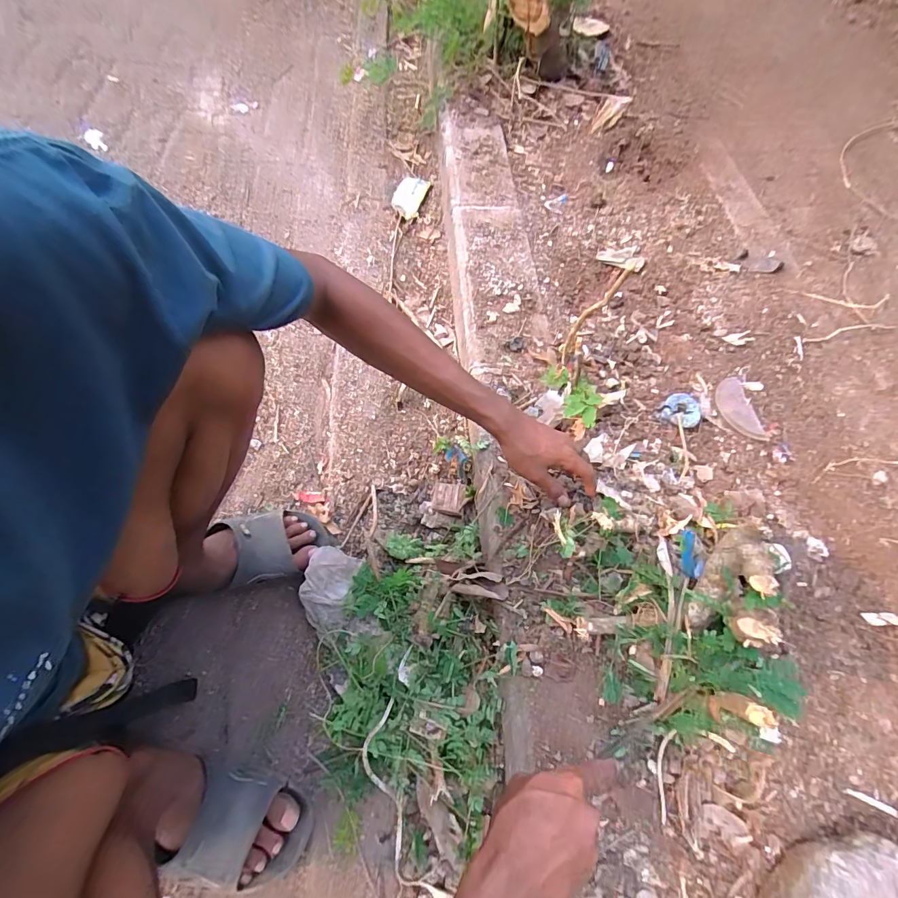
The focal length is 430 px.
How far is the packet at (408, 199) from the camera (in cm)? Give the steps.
Endpoints: (418, 177), (401, 217)
Actual size ~ 11.0 cm
Apparent size = sqrt((418 - 401)**2 + (217 - 177)**2) = 43 px
Distance from the camera = focal length * actual size / apparent size = 430 * 11.0 / 43 = 110.0 cm
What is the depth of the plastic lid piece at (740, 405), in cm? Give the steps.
Endpoints: (727, 377), (757, 440)
Actual size ~ 11.4 cm
Apparent size = sqrt((757 - 727)**2 + (440 - 377)**2) = 70 px
Distance from the camera = focal length * actual size / apparent size = 430 * 11.4 / 70 = 70.0 cm
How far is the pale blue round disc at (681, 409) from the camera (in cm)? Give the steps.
Endpoints: (659, 413), (702, 413)
Actual size ~ 6.6 cm
Apparent size = 702 - 659 = 43 px
Distance from the camera = focal length * actual size / apparent size = 430 * 6.6 / 43 = 66.0 cm
